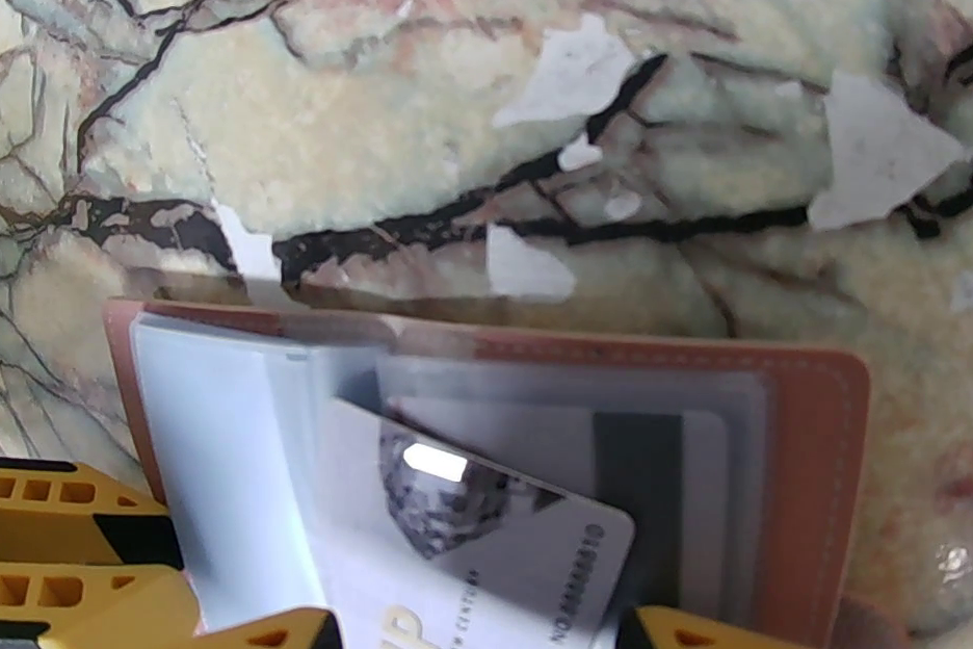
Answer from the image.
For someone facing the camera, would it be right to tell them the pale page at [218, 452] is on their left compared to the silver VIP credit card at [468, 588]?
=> No
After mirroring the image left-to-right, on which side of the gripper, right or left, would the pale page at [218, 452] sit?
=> Right
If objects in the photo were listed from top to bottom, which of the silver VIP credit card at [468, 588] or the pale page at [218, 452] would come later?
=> The silver VIP credit card
